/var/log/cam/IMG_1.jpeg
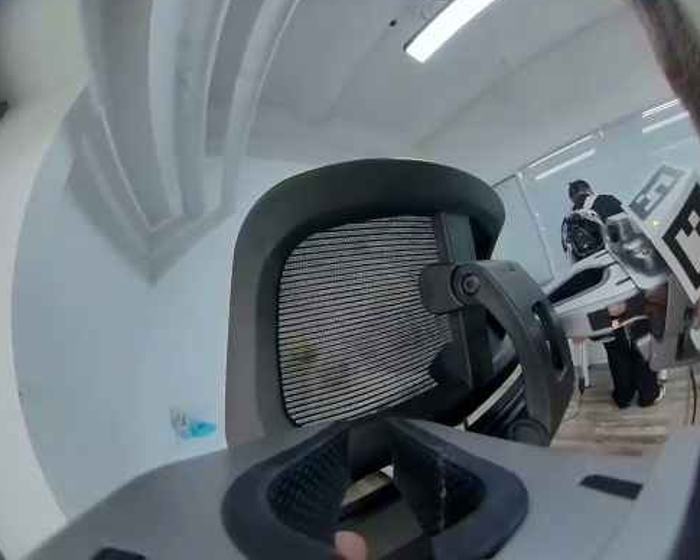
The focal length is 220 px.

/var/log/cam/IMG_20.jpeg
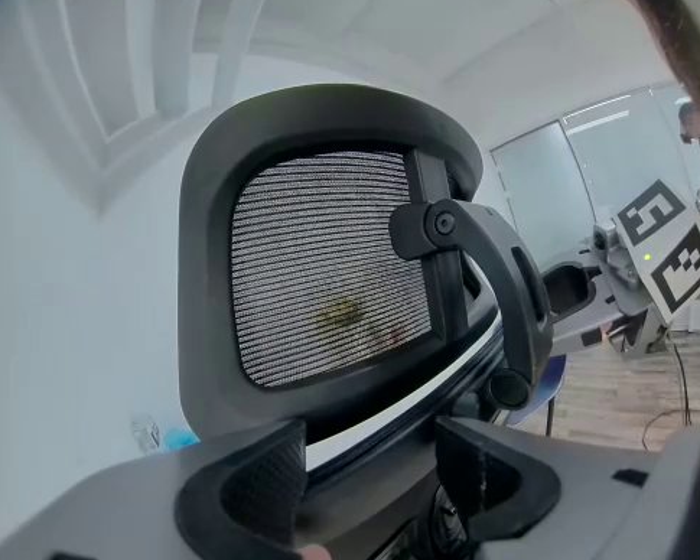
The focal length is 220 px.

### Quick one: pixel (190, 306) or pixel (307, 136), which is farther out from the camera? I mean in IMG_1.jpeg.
pixel (307, 136)

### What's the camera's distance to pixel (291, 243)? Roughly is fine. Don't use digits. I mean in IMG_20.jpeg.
one hundred five millimetres

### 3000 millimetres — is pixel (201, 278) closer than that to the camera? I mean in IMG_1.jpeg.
yes

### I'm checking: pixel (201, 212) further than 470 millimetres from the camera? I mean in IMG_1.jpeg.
yes

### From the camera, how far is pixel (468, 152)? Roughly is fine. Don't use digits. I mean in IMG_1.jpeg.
one thousand eight hundred seventy-six millimetres

